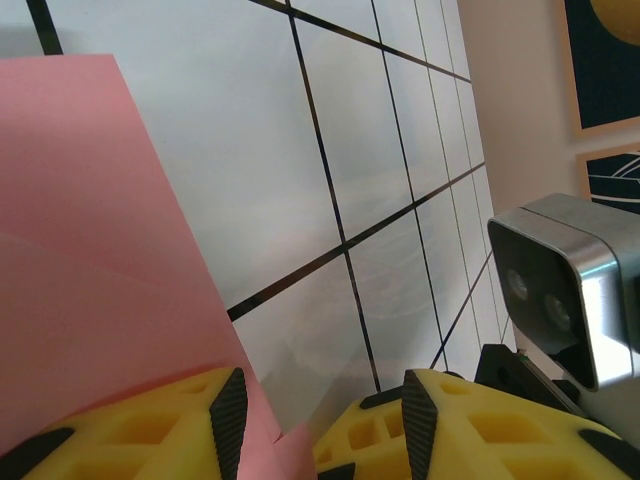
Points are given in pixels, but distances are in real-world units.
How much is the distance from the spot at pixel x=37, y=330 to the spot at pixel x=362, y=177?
154 millimeters
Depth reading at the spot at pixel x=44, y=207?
76 millimeters
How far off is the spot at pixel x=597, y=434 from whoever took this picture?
62 millimeters
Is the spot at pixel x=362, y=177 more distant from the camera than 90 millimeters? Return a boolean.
true
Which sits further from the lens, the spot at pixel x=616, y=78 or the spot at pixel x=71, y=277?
the spot at pixel x=616, y=78
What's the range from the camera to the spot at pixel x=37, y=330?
72 millimeters
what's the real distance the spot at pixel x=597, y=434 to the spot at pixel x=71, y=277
98 millimeters
